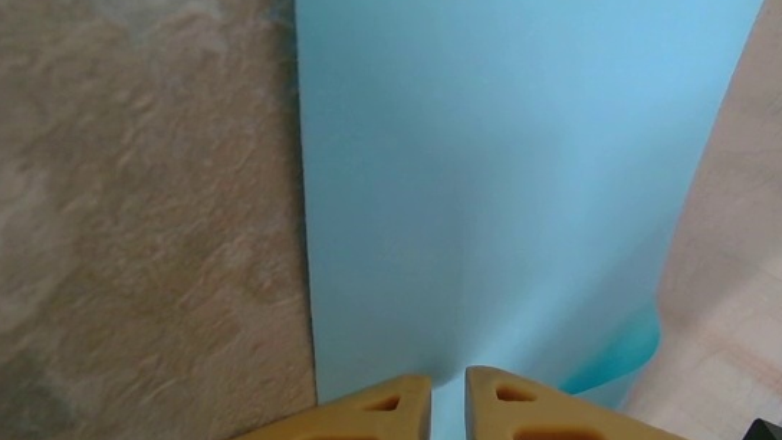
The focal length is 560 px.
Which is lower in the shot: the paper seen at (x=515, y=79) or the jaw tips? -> the jaw tips
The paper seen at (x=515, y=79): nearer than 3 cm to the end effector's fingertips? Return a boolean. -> false
